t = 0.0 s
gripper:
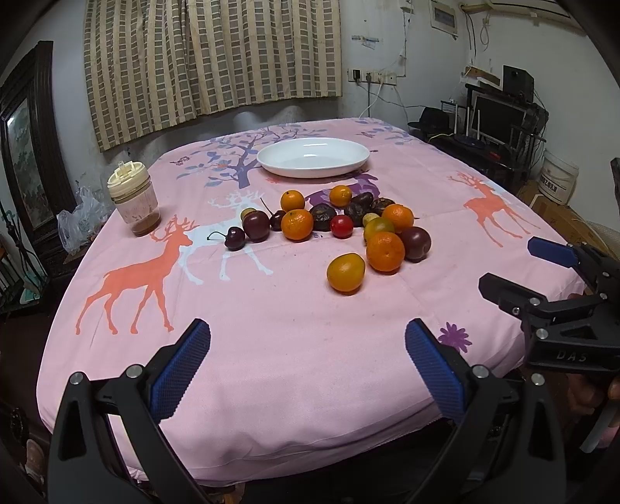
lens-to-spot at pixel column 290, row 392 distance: 16 cm.
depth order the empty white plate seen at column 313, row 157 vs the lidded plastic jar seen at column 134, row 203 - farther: The empty white plate.
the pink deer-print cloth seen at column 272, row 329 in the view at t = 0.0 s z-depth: 21 cm.
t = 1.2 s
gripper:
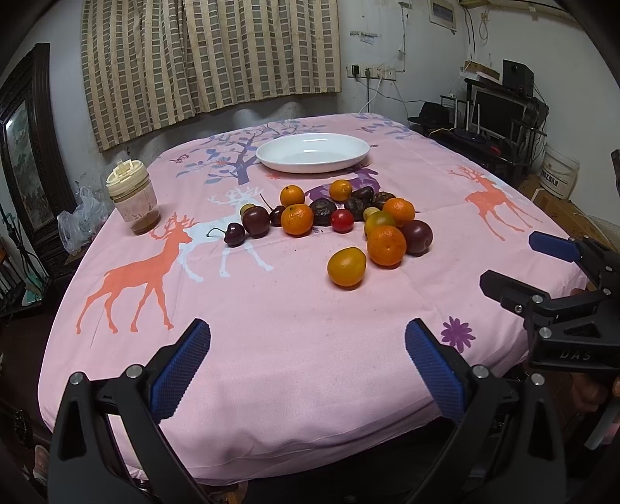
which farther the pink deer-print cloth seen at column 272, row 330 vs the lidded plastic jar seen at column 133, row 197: The lidded plastic jar.
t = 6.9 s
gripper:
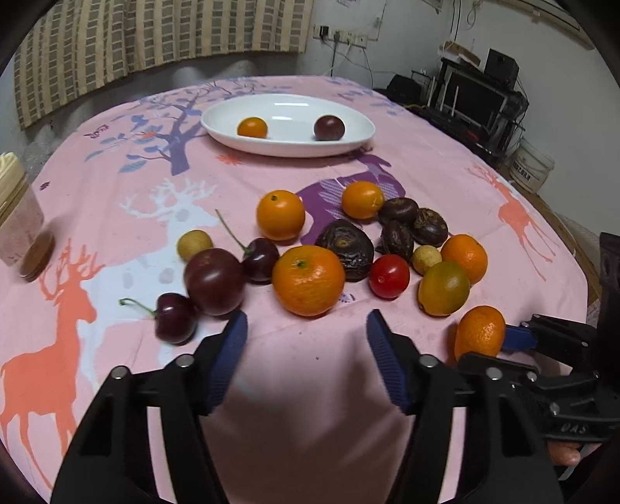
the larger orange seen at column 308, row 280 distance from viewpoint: 13 cm.
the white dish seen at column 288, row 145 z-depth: 23 cm.
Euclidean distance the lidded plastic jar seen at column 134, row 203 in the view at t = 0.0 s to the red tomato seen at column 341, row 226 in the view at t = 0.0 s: 34 cm.
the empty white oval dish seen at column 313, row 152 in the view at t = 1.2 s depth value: 55 cm.
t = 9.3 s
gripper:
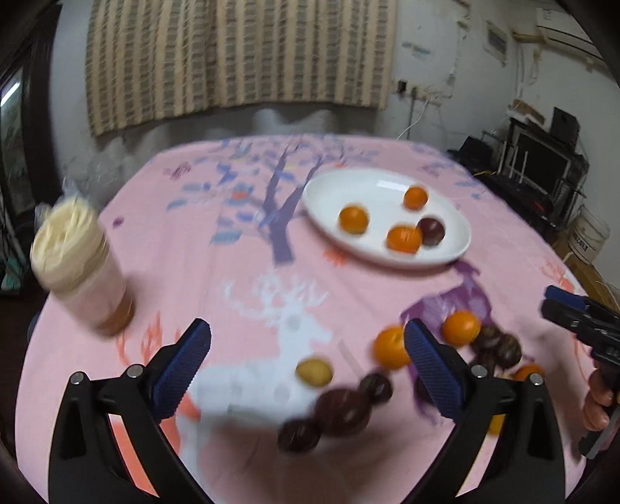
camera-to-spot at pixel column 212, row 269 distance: 25 cm.
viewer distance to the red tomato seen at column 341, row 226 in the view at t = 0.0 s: 30 cm.
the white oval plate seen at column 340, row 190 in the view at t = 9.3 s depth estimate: 38 cm.
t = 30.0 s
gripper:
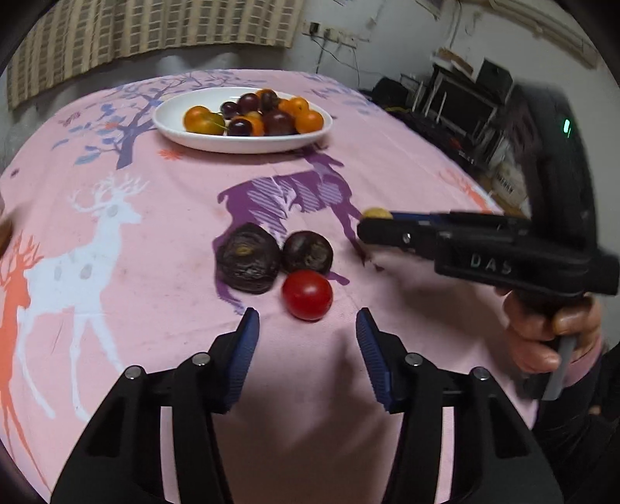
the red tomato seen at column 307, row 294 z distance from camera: 13 cm.
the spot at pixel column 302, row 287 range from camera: 13 cm.
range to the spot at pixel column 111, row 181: 18 cm.
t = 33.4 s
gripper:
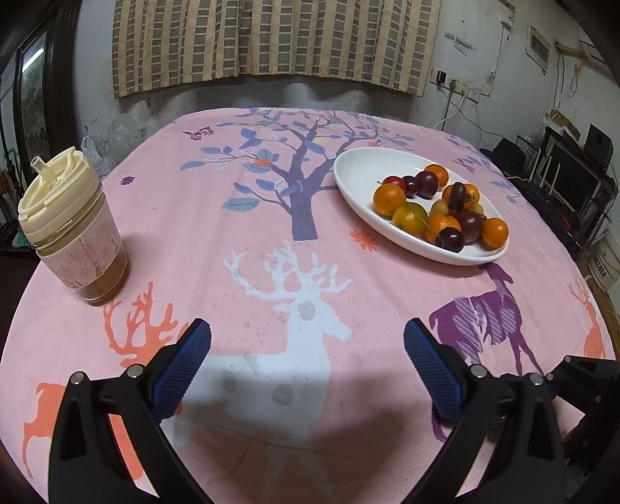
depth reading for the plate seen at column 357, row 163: 32 cm.
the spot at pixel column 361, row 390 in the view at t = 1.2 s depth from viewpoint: 15 cm.
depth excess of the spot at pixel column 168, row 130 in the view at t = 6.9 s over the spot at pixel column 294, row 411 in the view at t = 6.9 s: 20 cm.
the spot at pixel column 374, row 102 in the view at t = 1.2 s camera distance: 122 cm.
